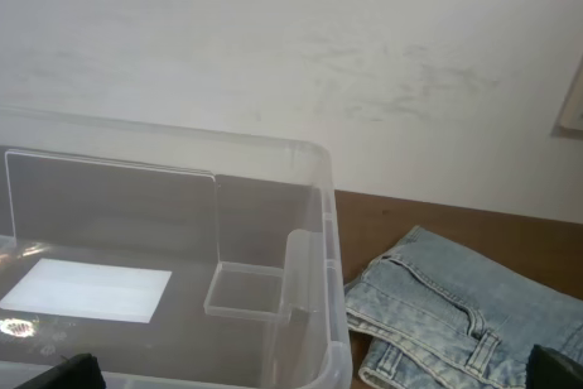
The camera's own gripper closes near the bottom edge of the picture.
Measured at the fingertips, my distance to the denim is 29.2 centimetres.
The forward distance from the fingertips along the tool axis to the container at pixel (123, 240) is 29.1 centimetres.
Seen from the wrist camera, the container is offset from the fingertips by 17.6 centimetres left.
